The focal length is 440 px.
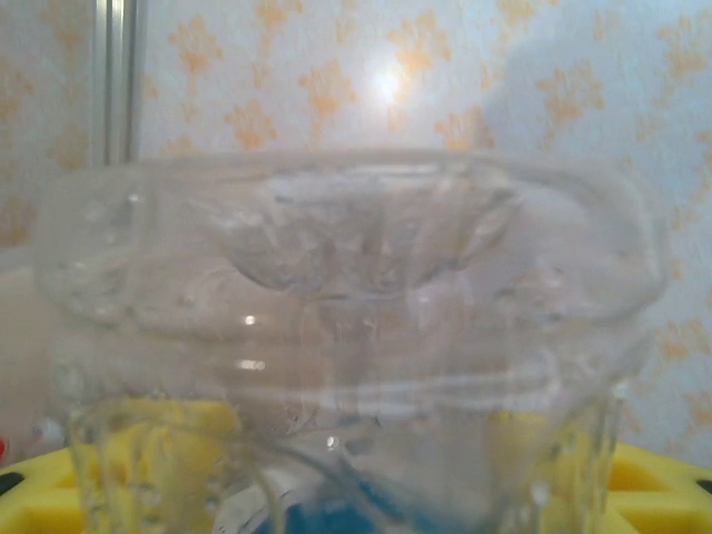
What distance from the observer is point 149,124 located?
48.9 centimetres

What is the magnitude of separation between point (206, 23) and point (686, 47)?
429mm

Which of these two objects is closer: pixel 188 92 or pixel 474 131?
pixel 474 131

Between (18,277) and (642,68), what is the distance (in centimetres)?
53.1

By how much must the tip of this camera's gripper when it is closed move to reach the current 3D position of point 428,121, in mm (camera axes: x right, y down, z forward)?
(75, -176, 329)

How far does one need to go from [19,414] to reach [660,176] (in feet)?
1.96

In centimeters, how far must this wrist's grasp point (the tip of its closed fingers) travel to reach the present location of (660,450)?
57.8

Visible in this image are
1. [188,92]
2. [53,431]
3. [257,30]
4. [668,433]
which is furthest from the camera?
[668,433]

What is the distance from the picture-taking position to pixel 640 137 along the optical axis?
1.272ft

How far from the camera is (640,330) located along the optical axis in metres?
0.46

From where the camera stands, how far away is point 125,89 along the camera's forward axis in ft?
1.50

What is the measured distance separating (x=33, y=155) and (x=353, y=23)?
326 mm

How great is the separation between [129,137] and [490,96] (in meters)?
0.39

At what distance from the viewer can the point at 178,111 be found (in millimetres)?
475

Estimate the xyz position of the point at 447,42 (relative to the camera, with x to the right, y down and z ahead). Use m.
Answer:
(0.088, -0.203, 0.392)

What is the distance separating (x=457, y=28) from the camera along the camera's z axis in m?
0.39

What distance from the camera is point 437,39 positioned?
39.3 cm

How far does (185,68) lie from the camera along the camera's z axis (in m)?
0.45

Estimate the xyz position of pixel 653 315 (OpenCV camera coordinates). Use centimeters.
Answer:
(31.3, 4.9, 44.7)

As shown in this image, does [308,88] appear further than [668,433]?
No

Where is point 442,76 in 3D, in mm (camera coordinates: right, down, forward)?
(85, -178, 404)

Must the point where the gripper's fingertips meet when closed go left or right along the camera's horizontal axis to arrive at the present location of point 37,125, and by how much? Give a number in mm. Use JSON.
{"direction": "left", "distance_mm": 292}

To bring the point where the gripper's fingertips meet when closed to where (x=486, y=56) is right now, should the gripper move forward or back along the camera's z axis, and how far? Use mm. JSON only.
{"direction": "forward", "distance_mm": 296}

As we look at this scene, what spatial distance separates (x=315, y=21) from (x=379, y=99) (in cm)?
9.3

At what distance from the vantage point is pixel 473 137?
1.376 feet

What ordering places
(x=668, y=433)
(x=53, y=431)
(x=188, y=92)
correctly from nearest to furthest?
(x=53, y=431) → (x=188, y=92) → (x=668, y=433)

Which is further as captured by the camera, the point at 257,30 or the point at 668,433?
the point at 668,433
